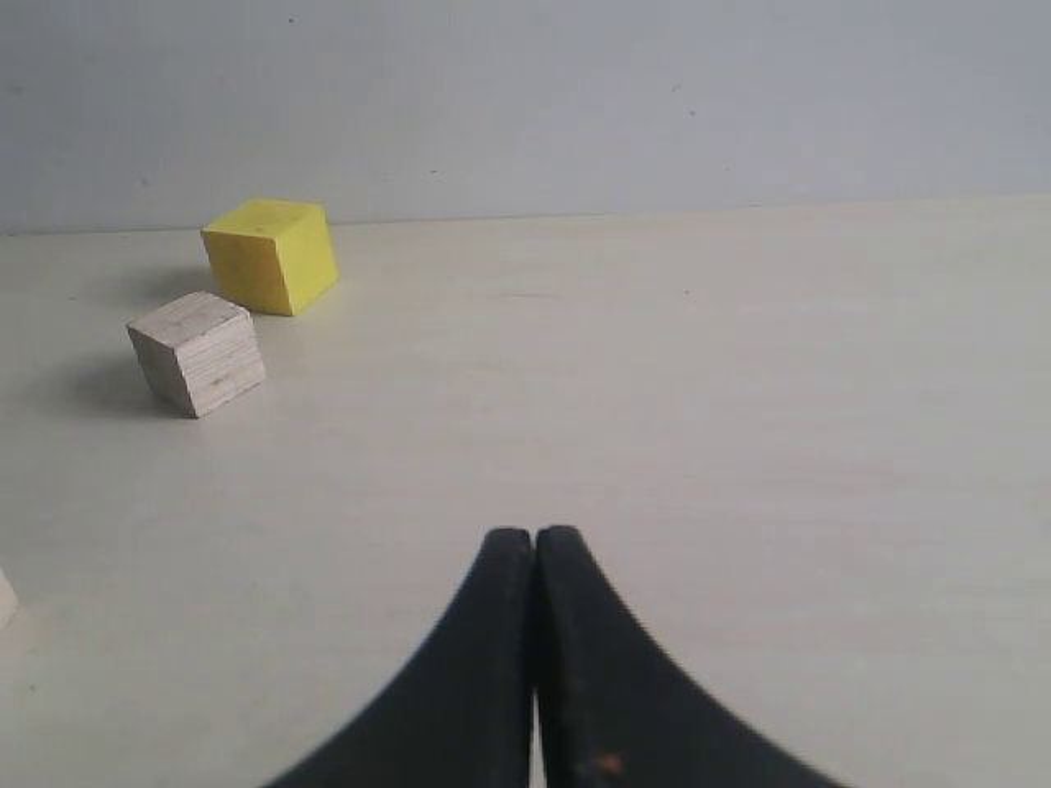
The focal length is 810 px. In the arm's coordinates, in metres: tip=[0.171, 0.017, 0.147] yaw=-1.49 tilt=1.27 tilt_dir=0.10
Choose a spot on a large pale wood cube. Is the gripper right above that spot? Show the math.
Large pale wood cube: at (194, 345)
Where the gripper would land: below the picture
Gap right in the picture ≈ -0.190 m
Gap up in the picture ≈ 0.294 m
Picture right, in the arm's axes = (cos(yaw), sin(yaw)) = (cos(-1.49), sin(-1.49)) = (0.081, -0.997)
Picture up, in the arm's axes = (-sin(yaw), cos(yaw)) = (0.997, 0.081)
Move = gap right × picture right + gap up × picture up = -0.190 × (0.081, -0.997) + 0.294 × (0.997, 0.081) = (0.278, 0.213) m
Goal = tip + move = (0.171, 0.017) + (0.278, 0.213) = (0.449, 0.230) m
Length of the move = √(0.278² + 0.213²) = 0.350 m
Lined up (within 0.02 m)? 0.350 ≥ 0.02, so no
